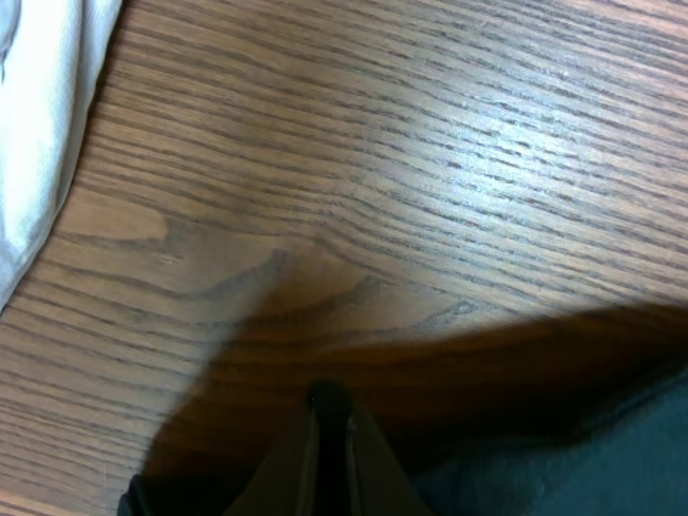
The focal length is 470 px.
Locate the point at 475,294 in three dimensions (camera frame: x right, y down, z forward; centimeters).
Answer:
(4.2, 1.2, 14.9)

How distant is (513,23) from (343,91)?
0.05m

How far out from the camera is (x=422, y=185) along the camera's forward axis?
14.2cm

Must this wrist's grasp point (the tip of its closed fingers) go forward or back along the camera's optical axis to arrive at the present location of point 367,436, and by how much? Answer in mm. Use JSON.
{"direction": "back", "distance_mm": 19}

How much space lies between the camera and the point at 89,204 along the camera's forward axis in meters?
0.15

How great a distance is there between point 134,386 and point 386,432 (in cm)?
9.0

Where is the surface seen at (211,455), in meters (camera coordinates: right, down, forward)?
(-0.048, 0.071, 0.166)

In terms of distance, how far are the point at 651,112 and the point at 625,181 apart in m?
0.02

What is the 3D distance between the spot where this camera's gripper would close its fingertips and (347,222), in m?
0.07

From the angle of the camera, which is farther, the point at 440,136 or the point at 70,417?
the point at 70,417

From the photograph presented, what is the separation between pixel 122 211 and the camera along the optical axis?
14.7 cm

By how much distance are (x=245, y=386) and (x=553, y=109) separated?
0.13 metres

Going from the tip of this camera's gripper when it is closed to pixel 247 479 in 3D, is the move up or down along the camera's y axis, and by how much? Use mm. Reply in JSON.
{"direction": "down", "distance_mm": 46}

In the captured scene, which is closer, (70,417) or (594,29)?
(594,29)

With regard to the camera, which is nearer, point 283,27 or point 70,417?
point 283,27

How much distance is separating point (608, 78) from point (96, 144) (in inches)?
6.04

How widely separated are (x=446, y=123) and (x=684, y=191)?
2.93 inches

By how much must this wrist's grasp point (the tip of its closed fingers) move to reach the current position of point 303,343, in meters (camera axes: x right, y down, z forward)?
(-0.011, -0.006, 0.060)

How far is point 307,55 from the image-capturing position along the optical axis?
135 mm

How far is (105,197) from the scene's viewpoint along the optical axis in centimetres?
14.6

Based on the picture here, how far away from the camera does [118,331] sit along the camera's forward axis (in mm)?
157

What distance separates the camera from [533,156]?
0.457ft

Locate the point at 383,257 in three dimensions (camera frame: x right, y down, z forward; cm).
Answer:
(1.2, 0.0, 14.8)

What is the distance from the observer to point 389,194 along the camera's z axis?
0.14 metres

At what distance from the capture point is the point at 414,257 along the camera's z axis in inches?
5.80
